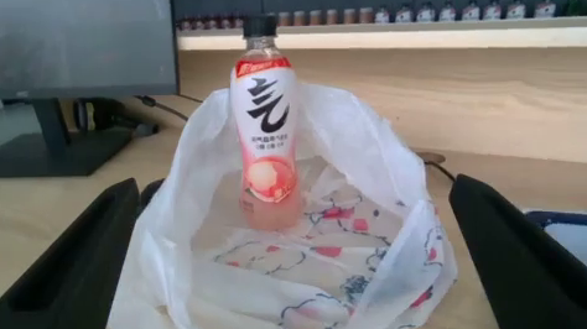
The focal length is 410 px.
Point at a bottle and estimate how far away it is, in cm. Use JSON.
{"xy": [263, 93], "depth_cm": 38.6}
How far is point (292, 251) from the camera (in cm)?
42.1
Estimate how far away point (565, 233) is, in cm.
30.3
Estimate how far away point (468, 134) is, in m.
0.60
